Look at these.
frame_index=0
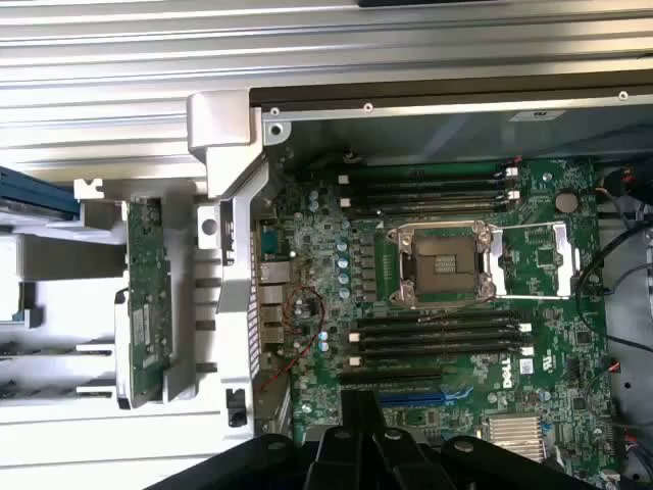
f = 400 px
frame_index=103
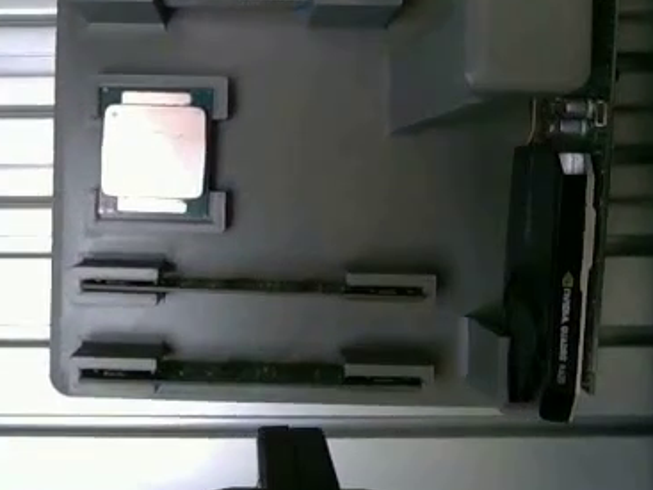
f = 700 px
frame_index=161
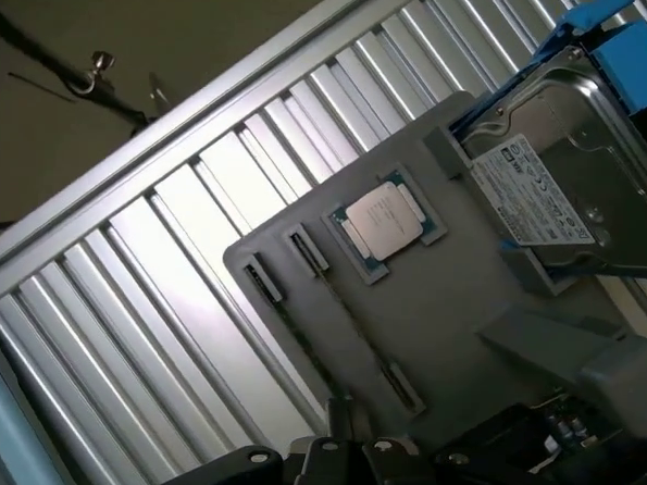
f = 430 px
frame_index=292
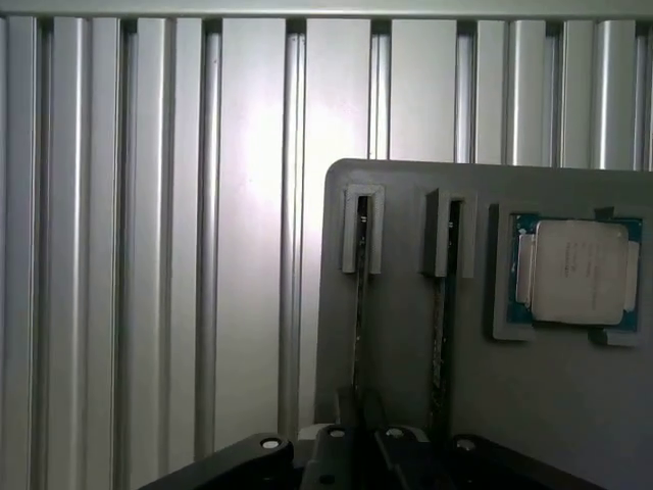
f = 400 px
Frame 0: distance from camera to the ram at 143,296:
31.3 cm
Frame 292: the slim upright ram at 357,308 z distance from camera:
17.5 cm
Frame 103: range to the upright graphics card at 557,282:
23.9 cm
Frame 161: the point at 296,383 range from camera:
30.1 cm
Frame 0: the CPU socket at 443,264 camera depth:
36.2 cm
